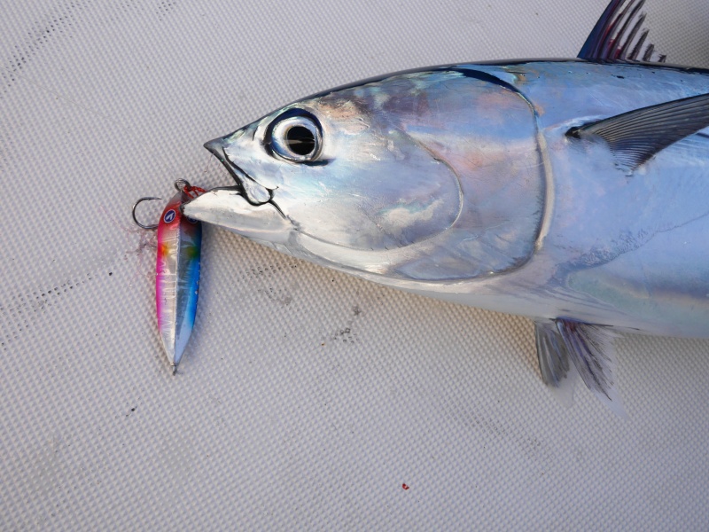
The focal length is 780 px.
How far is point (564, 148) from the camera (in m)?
0.277
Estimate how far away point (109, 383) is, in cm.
31.1
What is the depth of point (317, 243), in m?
0.281
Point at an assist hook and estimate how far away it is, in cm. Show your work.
Pixel: (178, 187)
Endpoints: (133, 221), (189, 182)
Size in pixels = √((189 - 133)² + (221 - 182)²) = 68 px
True size ≈ 2.8 cm
Distance = focal length × true size / size in pixels = 780 × 2.8 / 68 = 32.1 cm
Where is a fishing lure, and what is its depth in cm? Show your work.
Pixel: (175, 270)
Endpoints: (175, 370), (179, 180)
Size in pixels = √((179 - 175)² + (370 - 180)²) = 190 px
True size ≈ 7.6 cm
Distance = focal length × true size / size in pixels = 780 × 7.6 / 190 = 31.2 cm
